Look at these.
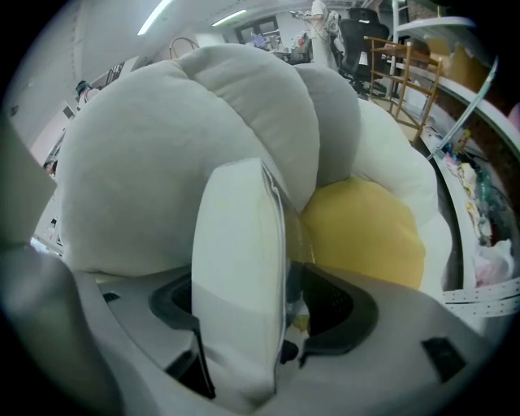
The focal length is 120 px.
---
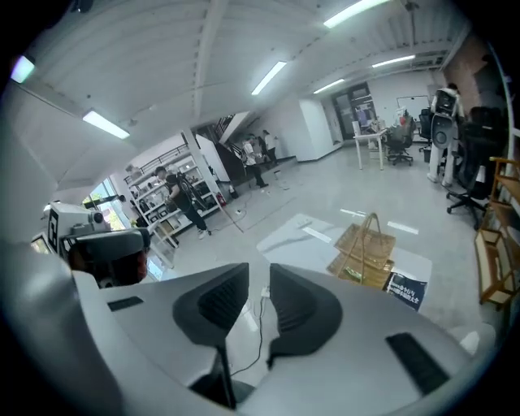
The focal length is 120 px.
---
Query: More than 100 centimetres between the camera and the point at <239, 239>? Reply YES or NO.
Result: YES
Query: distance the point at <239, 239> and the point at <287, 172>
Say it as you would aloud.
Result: three hundred twenty-two centimetres
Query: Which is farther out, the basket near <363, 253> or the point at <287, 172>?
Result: the point at <287, 172>
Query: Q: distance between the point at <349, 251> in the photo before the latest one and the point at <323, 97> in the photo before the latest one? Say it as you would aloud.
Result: thirty-four centimetres
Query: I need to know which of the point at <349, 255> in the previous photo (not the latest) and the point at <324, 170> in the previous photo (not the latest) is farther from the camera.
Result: the point at <324, 170> in the previous photo (not the latest)
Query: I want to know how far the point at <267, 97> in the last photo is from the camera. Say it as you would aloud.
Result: three hundred thirty-six centimetres
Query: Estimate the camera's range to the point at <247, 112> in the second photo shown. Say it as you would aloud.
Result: three hundred eighty-five centimetres
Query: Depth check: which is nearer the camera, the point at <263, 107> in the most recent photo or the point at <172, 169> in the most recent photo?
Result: the point at <172, 169> in the most recent photo
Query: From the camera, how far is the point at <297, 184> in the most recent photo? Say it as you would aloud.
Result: two hundred ninety-eight centimetres
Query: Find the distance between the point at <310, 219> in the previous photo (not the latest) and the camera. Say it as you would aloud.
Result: twenty-eight centimetres
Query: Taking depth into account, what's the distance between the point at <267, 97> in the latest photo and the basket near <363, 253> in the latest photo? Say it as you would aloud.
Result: four hundred eighty-nine centimetres
